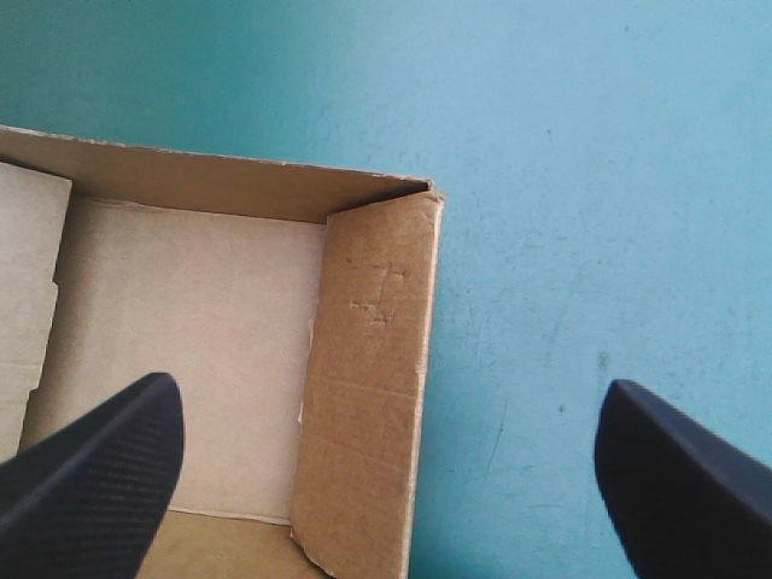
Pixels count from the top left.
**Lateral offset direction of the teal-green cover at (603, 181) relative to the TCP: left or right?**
Right.

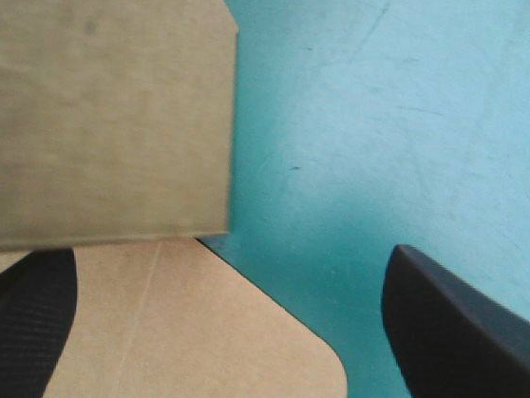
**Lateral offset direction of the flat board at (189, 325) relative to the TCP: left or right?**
Left.

